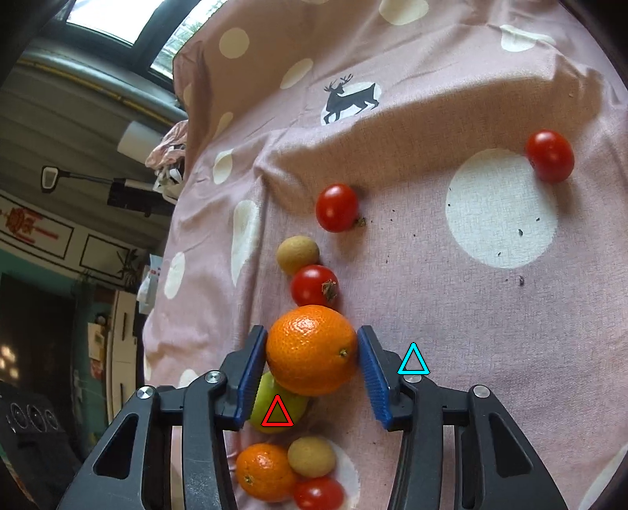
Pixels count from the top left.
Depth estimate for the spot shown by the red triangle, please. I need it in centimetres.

11.1cm

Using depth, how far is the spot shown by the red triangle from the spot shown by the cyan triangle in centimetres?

7.4cm

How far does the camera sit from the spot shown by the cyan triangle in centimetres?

10.4cm

